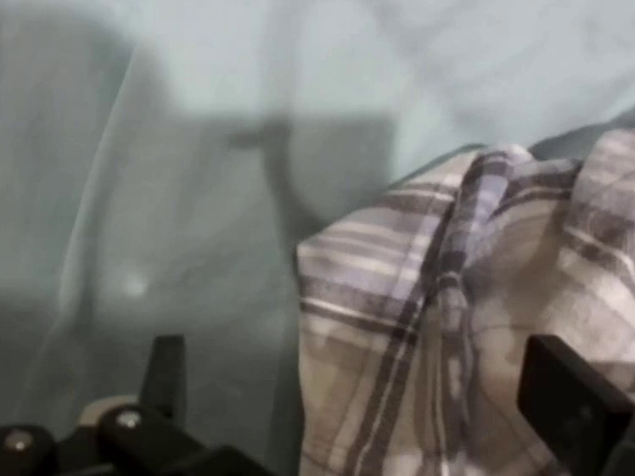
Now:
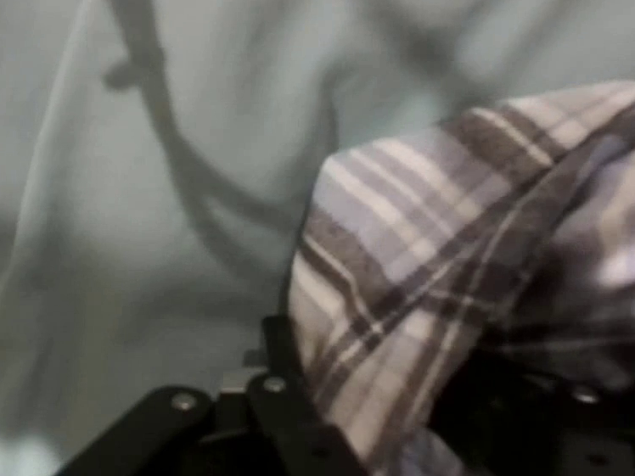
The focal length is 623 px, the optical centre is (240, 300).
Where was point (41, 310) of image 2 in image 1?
[77, 360]
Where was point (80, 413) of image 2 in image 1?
hidden
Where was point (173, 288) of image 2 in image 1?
[180, 326]
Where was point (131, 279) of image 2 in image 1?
[147, 324]
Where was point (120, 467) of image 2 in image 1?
on the gripper
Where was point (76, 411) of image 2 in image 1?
hidden
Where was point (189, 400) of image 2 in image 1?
on the gripper
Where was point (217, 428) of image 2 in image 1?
on the gripper
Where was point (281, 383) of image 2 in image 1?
on the gripper
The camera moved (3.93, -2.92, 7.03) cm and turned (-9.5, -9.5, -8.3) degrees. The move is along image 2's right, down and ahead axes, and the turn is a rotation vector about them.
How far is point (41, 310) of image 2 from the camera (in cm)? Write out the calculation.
Same point in image 1: (77, 360)
Lens distortion: small
Without the rotation = (77, 360) rotated by (9.5, 9.5, 8.3) degrees = (184, 240)
Disparity in x = 184 − 41 = 143 px
Pixels from centre = 184 − 240 = -56 px
Depth = (focal length × move right − pixels from centre × move ahead) ÷ disparity = (623 × 3.93 − (-56) × 7.03) ÷ 143 = (2448.39 − (-393.68)) ÷ 143 = 2842.07 ÷ 143 = 19.9 cm
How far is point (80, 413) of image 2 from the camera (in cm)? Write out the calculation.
Same point in image 1: hidden, so can't triangulate
Estimated depth ≈ 20.3 cm
